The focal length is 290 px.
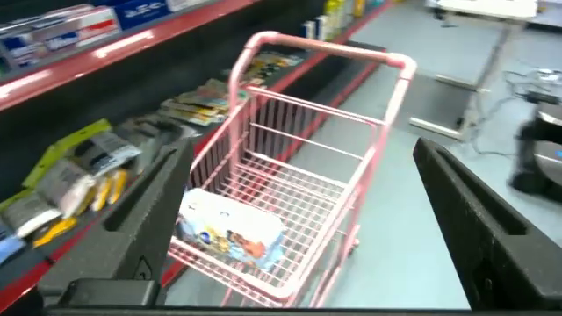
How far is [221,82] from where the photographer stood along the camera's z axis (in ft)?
4.342

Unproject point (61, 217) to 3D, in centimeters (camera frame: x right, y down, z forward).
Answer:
(-60.1, 15.9, 83.4)

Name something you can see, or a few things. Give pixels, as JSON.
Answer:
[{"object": "cart", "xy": [290, 202]}]

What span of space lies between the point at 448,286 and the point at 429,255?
0.440 feet

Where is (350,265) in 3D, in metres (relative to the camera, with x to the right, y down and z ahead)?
(0.329, 0.447, 1.242)

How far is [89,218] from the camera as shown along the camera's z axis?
2.763ft

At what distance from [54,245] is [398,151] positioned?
63.84 inches

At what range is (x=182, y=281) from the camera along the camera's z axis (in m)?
1.219

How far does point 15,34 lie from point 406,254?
1448 millimetres

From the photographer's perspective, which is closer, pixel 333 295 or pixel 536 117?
pixel 333 295

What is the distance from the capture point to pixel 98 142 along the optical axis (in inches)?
36.18

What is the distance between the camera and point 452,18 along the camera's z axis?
1.411m

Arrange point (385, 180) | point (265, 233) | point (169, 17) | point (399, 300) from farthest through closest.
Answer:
point (385, 180), point (399, 300), point (169, 17), point (265, 233)

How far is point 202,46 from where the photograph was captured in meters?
1.235

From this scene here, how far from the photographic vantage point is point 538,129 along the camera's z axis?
1.558 metres

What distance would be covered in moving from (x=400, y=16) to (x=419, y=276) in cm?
281.1

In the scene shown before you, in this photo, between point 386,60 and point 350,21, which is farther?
point 350,21

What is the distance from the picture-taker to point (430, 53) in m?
2.485
